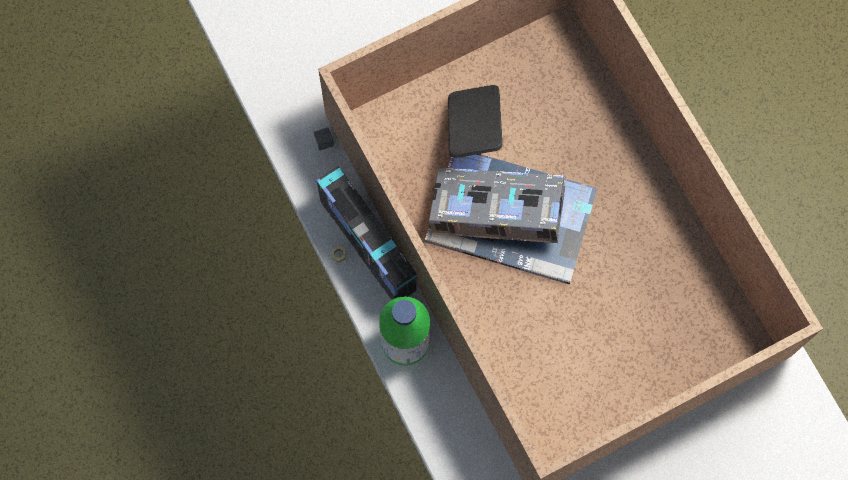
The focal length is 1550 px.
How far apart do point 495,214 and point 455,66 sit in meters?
0.254

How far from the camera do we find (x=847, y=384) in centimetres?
297.6

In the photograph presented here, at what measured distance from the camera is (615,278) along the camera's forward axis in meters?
2.107

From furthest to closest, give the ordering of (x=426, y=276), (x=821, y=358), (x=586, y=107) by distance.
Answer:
1. (x=821, y=358)
2. (x=586, y=107)
3. (x=426, y=276)

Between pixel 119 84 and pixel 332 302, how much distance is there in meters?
0.634

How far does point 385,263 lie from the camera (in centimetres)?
201.1

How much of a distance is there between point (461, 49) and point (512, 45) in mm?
80

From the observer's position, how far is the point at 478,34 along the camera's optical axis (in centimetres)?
215.0

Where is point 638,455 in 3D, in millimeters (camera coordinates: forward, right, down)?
(2043, 283, 285)

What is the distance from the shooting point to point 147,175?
3089 mm

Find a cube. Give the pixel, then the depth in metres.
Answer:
[323, 138], 2.141 metres

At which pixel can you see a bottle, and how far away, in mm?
(404,330), 1936 mm

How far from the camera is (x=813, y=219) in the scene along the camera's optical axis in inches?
120.81

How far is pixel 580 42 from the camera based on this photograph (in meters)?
2.203

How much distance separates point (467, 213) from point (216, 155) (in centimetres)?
114.4

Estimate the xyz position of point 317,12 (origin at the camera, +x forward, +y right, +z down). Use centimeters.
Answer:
(221.8, -15.3, -32.6)

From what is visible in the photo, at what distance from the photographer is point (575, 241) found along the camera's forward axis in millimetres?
2110

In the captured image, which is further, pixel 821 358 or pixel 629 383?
pixel 821 358

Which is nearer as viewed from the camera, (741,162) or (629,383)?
(629,383)
